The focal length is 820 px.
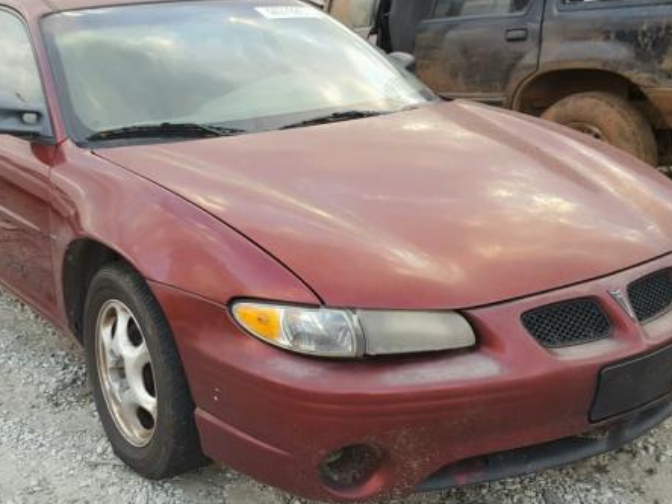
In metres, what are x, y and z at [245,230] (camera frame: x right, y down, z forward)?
(-0.24, -0.06, 2.18)

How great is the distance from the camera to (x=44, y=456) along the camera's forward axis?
2750 millimetres

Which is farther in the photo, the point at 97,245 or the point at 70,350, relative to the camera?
the point at 70,350

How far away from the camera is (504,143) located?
2935 millimetres

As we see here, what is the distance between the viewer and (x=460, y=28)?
216 inches

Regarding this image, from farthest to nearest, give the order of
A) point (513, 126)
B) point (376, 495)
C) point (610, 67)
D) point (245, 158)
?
1. point (610, 67)
2. point (513, 126)
3. point (245, 158)
4. point (376, 495)

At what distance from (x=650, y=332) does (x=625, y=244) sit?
26 cm

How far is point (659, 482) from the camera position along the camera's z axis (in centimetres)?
255

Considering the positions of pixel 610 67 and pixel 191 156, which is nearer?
pixel 191 156

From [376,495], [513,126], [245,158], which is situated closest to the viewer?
[376,495]

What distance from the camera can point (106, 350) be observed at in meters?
2.65

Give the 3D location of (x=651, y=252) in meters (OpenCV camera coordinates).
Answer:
(0.89, 0.00, 2.36)

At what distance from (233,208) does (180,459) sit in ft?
2.51

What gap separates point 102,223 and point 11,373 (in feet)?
3.95

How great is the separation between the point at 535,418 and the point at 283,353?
2.11 ft

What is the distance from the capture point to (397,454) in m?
2.03

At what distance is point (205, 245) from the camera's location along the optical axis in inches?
86.3

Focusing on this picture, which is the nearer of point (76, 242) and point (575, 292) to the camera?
point (575, 292)

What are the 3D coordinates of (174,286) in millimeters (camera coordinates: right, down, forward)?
(-439, 95, 2212)

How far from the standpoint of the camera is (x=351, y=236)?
85.7 inches

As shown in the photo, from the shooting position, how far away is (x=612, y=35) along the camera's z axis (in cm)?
465

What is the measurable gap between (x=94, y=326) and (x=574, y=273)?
151cm

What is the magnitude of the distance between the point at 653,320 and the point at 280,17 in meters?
2.08
